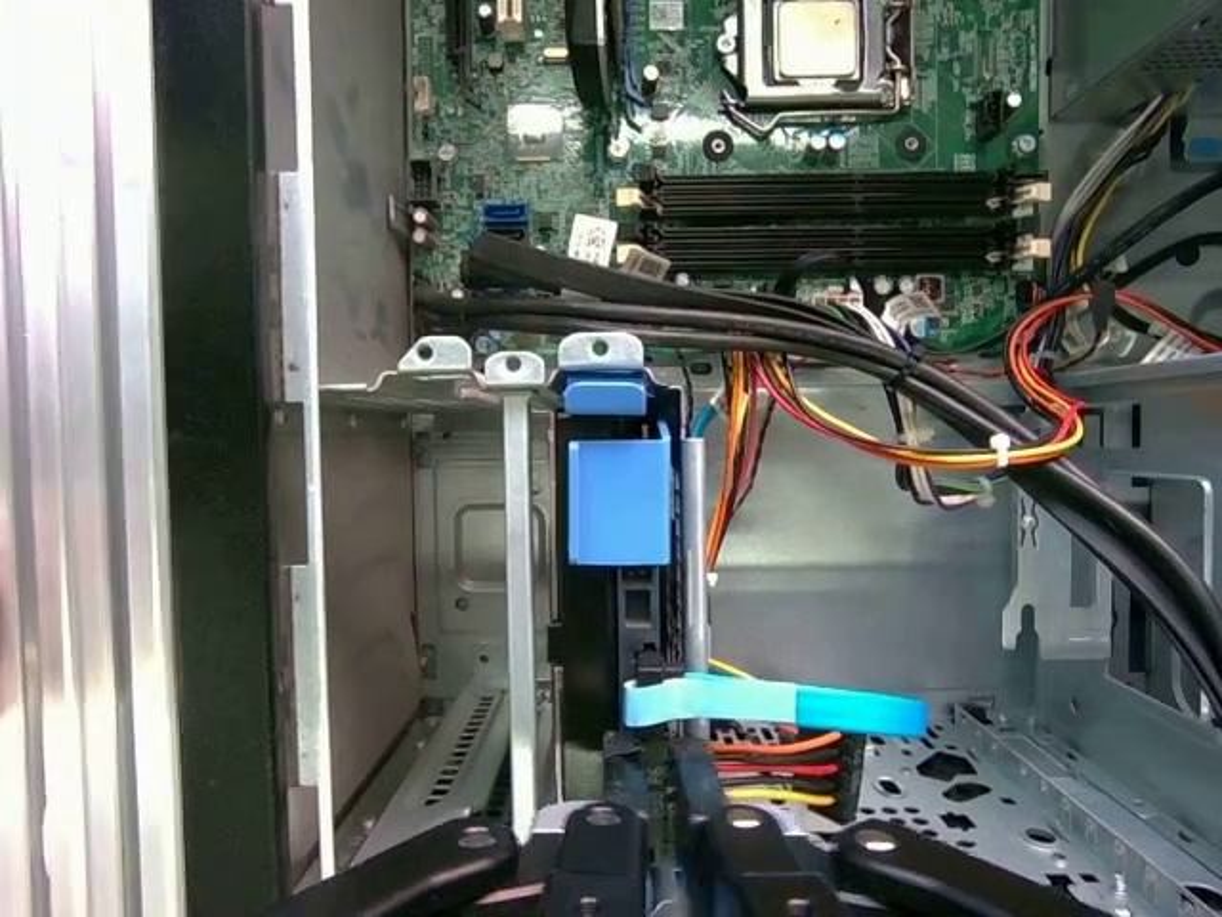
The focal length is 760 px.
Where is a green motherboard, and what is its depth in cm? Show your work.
Position in the image: (503, 128)
Edges: (411, 143), (1037, 143)
Apparent span = 1037 - 411 = 626 px
Physical span: about 24.4 cm
Distance from the camera = focal length * physical span / apparent span = 760 * 24.4 / 626 = 29.6 cm
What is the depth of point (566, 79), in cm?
29.2
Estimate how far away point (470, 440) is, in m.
0.312
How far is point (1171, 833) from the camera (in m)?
0.221
